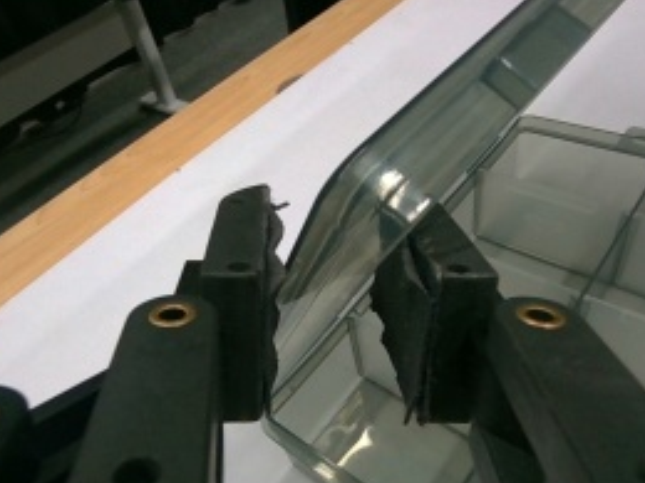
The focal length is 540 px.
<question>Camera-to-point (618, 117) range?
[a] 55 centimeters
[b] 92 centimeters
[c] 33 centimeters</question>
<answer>[c]</answer>
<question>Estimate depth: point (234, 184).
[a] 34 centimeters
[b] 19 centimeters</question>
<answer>[a]</answer>
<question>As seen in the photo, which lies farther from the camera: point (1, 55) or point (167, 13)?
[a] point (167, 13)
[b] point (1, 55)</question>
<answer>[a]</answer>
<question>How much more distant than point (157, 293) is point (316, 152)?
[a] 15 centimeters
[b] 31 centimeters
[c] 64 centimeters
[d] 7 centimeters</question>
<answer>[d]</answer>
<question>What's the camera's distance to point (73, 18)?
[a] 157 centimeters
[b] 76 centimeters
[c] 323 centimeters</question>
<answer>[a]</answer>
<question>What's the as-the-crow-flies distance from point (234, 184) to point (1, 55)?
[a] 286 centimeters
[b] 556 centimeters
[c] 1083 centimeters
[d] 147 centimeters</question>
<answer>[d]</answer>
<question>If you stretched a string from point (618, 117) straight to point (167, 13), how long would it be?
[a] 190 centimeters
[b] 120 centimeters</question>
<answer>[a]</answer>
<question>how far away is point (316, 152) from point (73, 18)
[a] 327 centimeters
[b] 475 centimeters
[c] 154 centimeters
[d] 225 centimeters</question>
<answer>[c]</answer>
